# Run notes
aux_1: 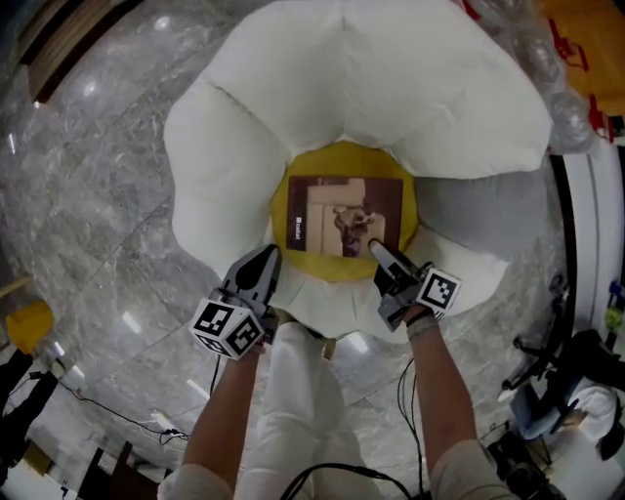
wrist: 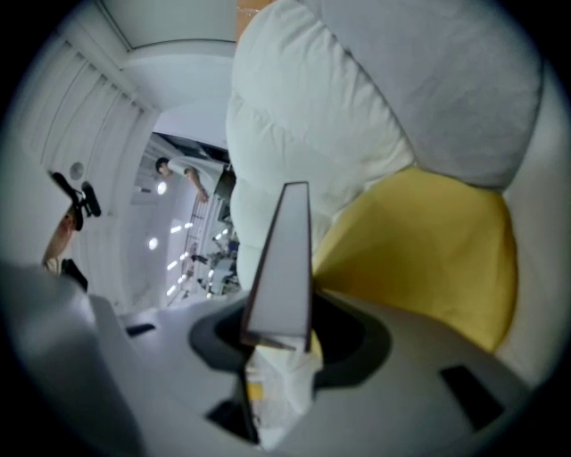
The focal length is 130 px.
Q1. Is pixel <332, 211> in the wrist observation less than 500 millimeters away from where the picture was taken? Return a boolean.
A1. True

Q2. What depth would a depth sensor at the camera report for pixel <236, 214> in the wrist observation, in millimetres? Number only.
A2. 411

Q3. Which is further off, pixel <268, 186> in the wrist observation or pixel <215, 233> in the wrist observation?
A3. pixel <215, 233> in the wrist observation

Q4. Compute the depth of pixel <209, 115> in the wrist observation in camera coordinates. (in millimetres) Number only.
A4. 1466

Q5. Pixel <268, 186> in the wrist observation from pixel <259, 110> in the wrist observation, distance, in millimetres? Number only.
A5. 169

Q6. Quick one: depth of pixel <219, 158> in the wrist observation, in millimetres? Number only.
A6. 4773

